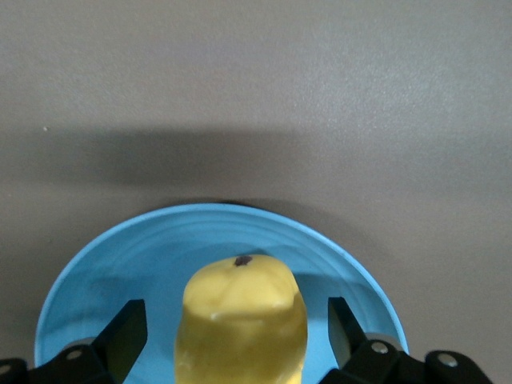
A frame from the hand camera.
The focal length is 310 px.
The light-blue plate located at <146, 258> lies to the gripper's left.
